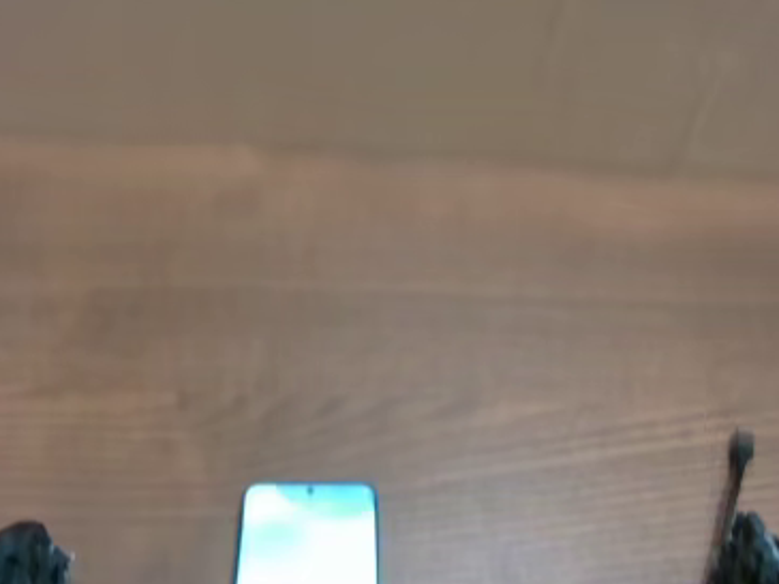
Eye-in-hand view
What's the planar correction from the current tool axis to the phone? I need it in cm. 4.7 centimetres to the left, then 20.8 centimetres down
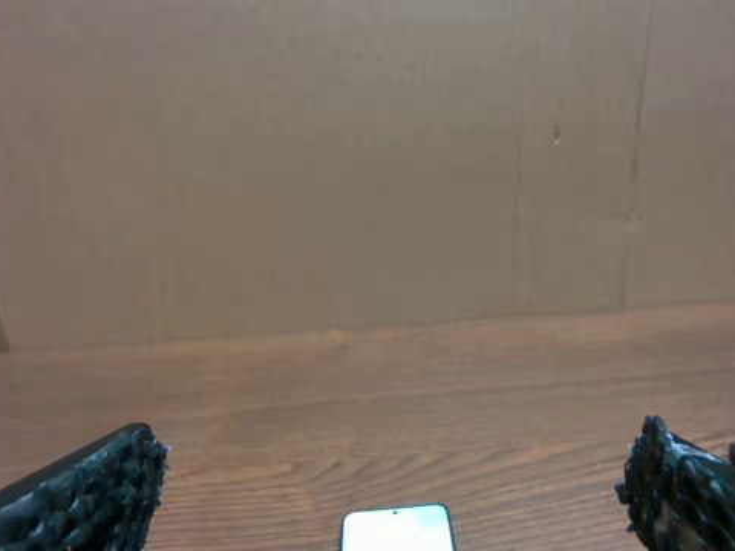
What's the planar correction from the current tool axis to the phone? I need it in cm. 0.1 centimetres to the right, then 23.1 centimetres down
